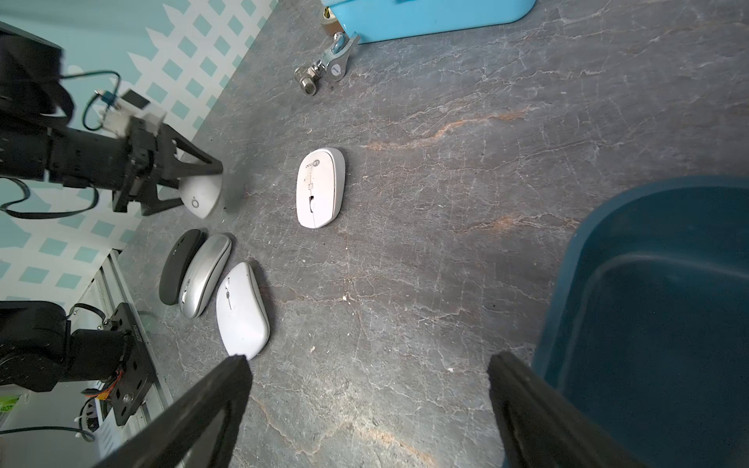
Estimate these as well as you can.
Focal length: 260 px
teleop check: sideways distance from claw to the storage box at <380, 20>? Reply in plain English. Estimate: 0.012 meters to the right.
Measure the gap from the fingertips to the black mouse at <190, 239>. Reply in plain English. Distance is 0.412 meters.
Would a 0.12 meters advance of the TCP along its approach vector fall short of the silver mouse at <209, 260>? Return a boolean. True
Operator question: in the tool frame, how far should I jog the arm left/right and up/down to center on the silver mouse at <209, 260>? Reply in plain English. In the gripper frame, pointing the fingers straight at the silver mouse at <209, 260> calls for a shift of 0.220 meters to the left and 0.111 meters down.
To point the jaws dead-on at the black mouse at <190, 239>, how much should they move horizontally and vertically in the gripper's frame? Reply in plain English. The alignment correction needed for the black mouse at <190, 239> in the end effector's frame is 0.276 meters to the left and 0.109 meters down.
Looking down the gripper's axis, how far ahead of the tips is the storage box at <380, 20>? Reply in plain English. The storage box at <380, 20> is 0.353 meters ahead.
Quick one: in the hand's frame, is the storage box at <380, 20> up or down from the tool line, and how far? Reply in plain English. About 0.159 meters up.
